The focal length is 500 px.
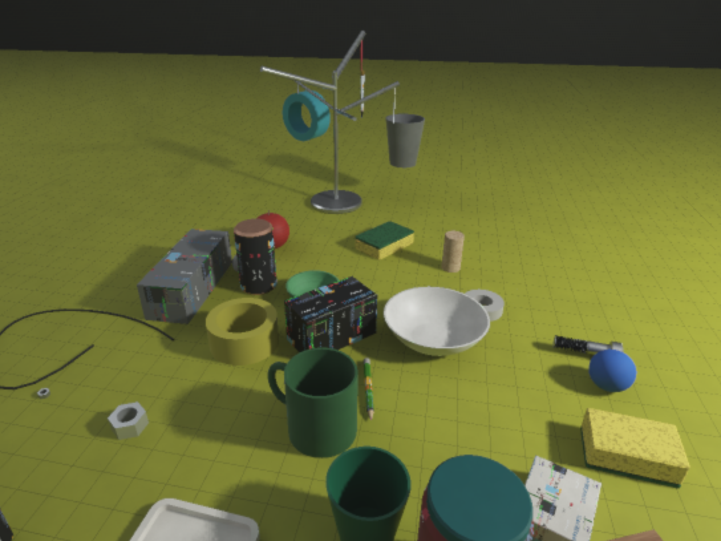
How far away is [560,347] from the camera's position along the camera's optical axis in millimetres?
764

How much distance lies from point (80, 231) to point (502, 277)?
2.970ft

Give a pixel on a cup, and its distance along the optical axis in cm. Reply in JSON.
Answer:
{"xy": [404, 138], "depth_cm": 115.4}

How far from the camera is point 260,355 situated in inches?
28.93

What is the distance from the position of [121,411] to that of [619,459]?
0.589 metres

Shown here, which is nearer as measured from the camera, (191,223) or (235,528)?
(235,528)

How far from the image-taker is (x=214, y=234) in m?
0.938

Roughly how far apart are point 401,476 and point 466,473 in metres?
0.097

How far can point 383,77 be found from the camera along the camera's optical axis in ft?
9.168

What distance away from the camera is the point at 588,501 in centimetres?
52.1

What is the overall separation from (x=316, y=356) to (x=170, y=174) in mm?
1008

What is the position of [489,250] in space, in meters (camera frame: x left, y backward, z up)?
(-0.264, -1.045, 0.042)

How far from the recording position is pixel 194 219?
115.7cm

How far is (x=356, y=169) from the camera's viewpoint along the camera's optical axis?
1.469m

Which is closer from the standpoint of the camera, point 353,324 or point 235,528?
point 235,528

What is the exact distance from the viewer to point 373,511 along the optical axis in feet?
1.753

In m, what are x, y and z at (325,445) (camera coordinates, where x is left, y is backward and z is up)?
(0.041, -0.585, -0.202)

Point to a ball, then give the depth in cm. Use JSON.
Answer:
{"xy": [612, 370], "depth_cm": 66.8}

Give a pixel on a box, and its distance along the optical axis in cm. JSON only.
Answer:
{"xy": [185, 277], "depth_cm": 80.5}
